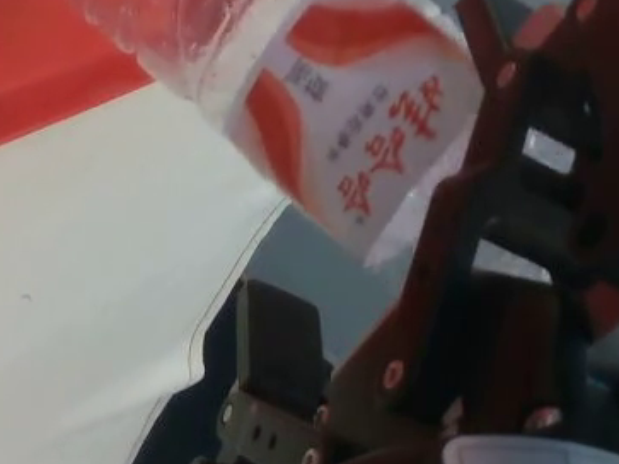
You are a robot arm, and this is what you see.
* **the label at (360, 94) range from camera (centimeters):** 23.0
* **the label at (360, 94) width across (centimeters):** 4.6
